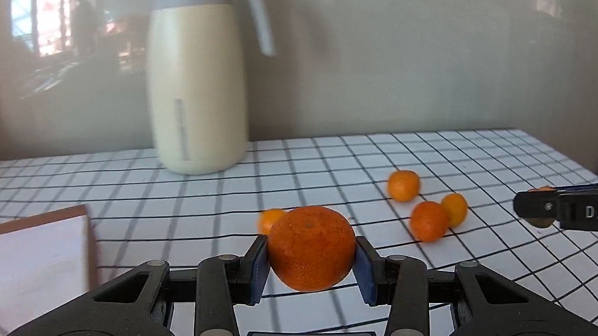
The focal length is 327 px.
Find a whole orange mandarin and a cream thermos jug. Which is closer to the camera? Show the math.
Whole orange mandarin: at (311, 247), depth ≈ 12.8 cm
Cream thermos jug: at (196, 74), depth ≈ 35.7 cm
Depths: 12.8 < 35.7
Closer to the camera: whole orange mandarin
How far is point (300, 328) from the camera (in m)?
0.21
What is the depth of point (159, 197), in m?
0.36
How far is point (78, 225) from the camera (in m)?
0.25
